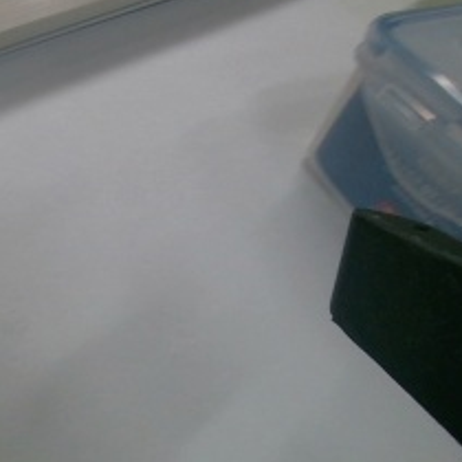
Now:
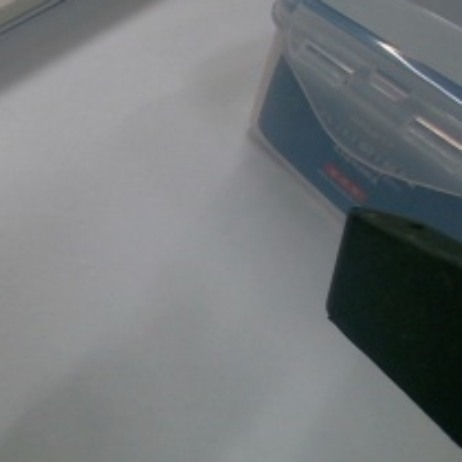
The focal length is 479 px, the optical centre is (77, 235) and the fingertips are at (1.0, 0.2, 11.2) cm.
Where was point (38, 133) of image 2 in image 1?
[104, 129]
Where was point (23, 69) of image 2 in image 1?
[96, 66]
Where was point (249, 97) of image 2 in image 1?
[312, 128]
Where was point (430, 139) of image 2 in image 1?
out of view
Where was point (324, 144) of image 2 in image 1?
[384, 182]
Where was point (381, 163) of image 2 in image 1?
[442, 207]
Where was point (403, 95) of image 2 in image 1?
out of view
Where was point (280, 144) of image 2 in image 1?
[336, 176]
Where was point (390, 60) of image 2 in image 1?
out of view
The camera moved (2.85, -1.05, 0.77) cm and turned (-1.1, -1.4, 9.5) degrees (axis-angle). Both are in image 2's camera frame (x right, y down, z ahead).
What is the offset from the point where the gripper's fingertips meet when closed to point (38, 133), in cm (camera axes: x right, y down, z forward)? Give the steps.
In image 1: (104, 129)
Lens distortion: small
Corrected for the turn = (104, 129) rotated by (1.1, 1.4, -9.5) degrees = (97, 115)
Shift in x = 97 - 38 = 59 px
Pixels from centre = 97 - 77 = 20 px
Depth = (focal length * move right - pixels from centre * move ahead) / shift = (479 * 2.85 - 20 * 0.77) / 59 = (1365.15 - 15.4) / 59 = 1349.75 / 59 = 22.9 cm
Right of the camera = (x - centre x) * depth / focal length = (38 - 77) * 22.9 / 479 = -1.9 cm
Down from the camera = (y - centre y) * depth / focal length = (133 - 235) * 22.9 / 479 = -4.9 cm
Offset = (right, down, depth) - fingertips = (-1.9, -4.9, 22.9) - (1.0, 0.2, 11.2) = (-2.9, -5.1, 11.7) cm
Would the fingertips close on that exact spot? no
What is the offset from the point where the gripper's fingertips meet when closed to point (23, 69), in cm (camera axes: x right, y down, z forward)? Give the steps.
In image 1: (96, 66)
Lens distortion: small
Corrected for the turn = (96, 66) rotated by (1.1, 1.4, -9.5) degrees = (79, 54)
Shift in x = 79 - 23 = 56 px
Pixels from centre = 79 - 77 = 2 px
Depth = (focal length * move right - pixels from centre * move ahead) / shift = (479 * 2.85 - 2 * 0.77) / 56 = (1365.15 - 1.54) / 56 = 1363.61 / 56 = 24.4 cm
Right of the camera = (x - centre x) * depth / focal length = (23 - 77) * 24.4 / 479 = -2.8 cm
Down from the camera = (y - centre y) * depth / focal length = (69 - 235) * 24.4 / 479 = -8.5 cm
Offset = (right, down, depth) - fingertips = (-2.8, -8.5, 24.4) - (1.0, 0.2, 11.2) = (-3.8, -8.7, 13.2) cm
Would the fingertips close on that exact spot? no
